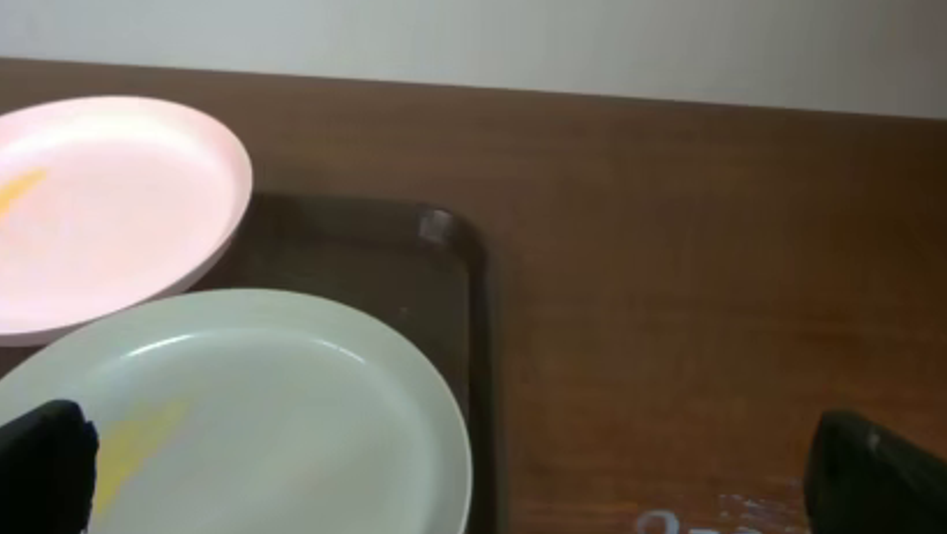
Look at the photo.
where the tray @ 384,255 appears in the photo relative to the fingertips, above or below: above
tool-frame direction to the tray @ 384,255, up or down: down
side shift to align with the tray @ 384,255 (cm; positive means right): -3.5
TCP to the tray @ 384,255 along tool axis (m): 0.281
